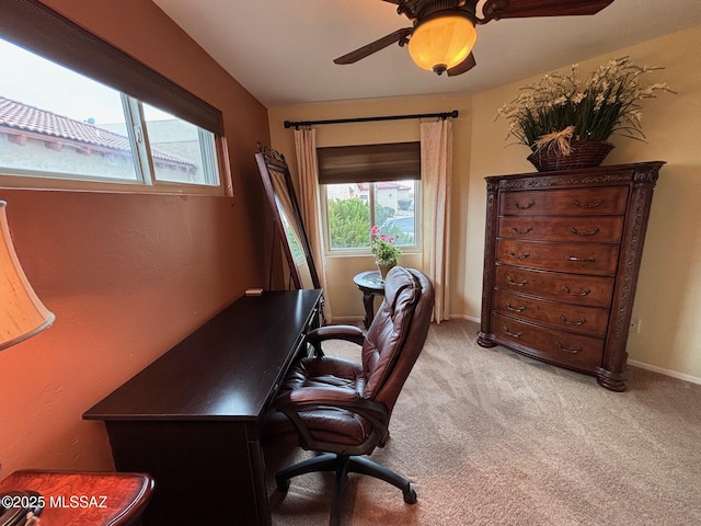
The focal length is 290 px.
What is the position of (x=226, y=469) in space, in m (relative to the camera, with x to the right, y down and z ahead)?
(-0.43, 0.72, 1.01)

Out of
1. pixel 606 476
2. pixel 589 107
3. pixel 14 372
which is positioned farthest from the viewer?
pixel 589 107

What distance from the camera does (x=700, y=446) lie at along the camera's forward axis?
62.1 inches

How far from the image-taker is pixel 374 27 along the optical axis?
5.68 ft

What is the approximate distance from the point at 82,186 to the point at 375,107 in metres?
2.55

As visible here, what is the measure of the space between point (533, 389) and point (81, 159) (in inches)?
113

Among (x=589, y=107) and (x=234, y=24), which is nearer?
(x=234, y=24)

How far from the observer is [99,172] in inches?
47.5

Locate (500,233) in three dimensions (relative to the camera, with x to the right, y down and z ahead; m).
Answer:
(1.25, -0.24, 2.43)

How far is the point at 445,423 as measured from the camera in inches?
72.1

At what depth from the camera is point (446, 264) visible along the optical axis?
10.3 feet

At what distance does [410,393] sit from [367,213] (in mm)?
1887

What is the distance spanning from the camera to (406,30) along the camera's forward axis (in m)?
1.24

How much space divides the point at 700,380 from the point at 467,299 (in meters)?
1.75

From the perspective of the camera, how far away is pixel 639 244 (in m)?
1.84

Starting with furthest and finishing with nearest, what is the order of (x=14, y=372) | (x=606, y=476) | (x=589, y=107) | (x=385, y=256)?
(x=385, y=256) → (x=589, y=107) → (x=606, y=476) → (x=14, y=372)

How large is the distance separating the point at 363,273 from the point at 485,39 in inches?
82.1

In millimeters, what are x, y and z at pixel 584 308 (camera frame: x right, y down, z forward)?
(1681, 327, 2092)

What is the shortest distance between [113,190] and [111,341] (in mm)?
630

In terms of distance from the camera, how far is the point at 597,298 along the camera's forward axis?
204cm

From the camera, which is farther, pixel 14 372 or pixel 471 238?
pixel 471 238

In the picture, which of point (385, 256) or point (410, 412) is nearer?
point (410, 412)

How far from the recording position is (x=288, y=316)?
177cm
